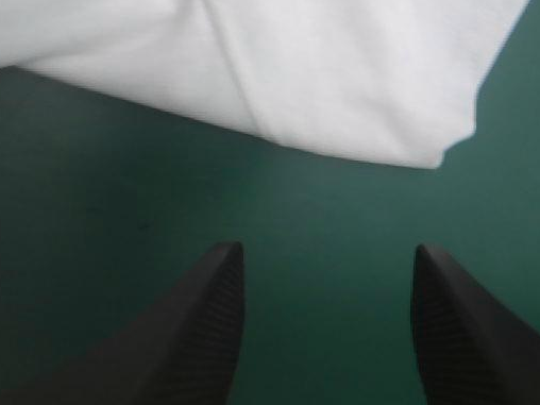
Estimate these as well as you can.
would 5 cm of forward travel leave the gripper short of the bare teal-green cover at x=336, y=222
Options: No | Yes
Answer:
Yes
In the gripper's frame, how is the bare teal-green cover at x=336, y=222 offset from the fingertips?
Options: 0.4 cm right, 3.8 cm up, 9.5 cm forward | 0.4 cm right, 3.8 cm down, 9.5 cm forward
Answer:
0.4 cm right, 3.8 cm down, 9.5 cm forward
